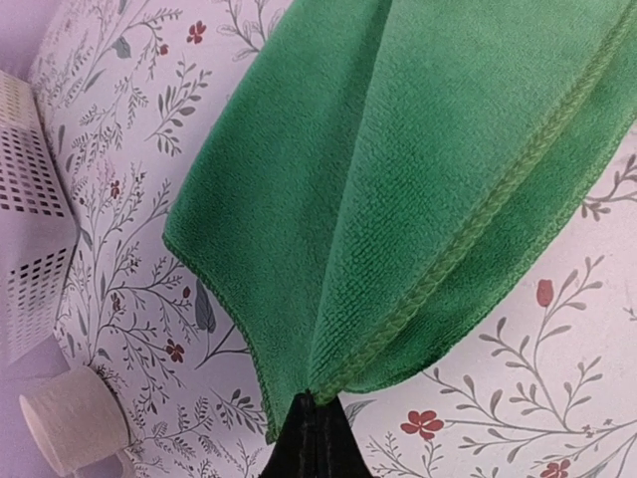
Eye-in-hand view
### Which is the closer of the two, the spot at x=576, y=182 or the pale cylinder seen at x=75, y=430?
spot at x=576, y=182

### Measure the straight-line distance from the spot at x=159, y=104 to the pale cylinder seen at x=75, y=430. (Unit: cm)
28.5

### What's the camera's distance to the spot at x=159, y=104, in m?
0.193

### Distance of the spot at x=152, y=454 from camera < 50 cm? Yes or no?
yes

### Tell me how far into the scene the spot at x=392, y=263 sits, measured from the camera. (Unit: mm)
104

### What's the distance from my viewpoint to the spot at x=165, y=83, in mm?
189

